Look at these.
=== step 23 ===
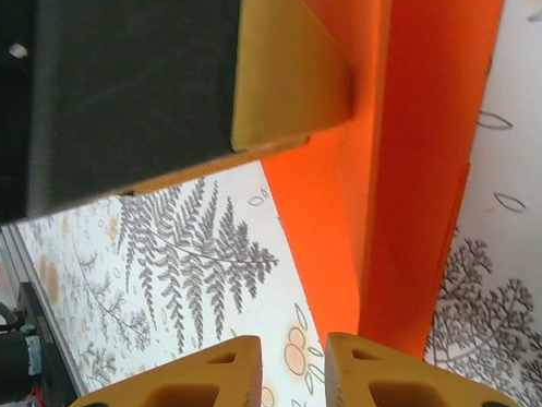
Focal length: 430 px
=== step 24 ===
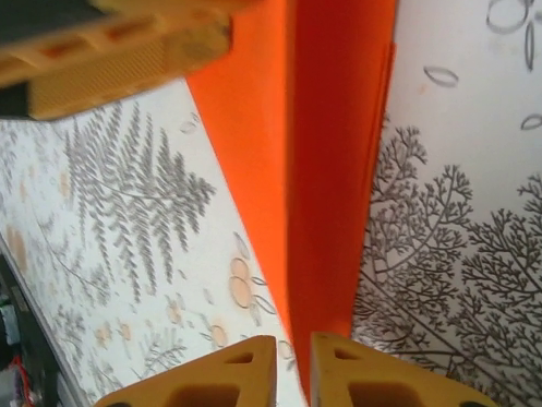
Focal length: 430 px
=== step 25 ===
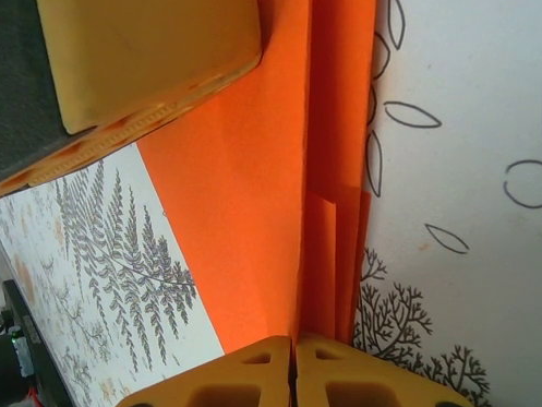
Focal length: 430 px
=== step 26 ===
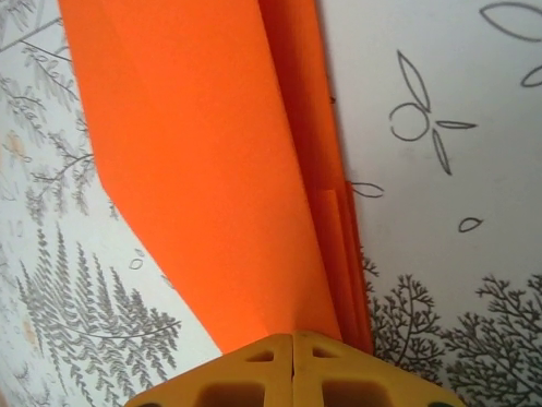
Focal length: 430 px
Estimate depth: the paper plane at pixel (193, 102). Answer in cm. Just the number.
9.6
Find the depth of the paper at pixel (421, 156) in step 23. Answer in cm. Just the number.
11.2
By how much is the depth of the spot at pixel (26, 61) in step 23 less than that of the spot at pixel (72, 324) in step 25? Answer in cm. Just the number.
20.5
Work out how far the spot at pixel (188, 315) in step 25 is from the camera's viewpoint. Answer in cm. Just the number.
14.3
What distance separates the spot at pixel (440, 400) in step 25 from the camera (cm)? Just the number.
6.3
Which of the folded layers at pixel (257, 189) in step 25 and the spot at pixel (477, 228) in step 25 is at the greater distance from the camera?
folded layers at pixel (257, 189) in step 25
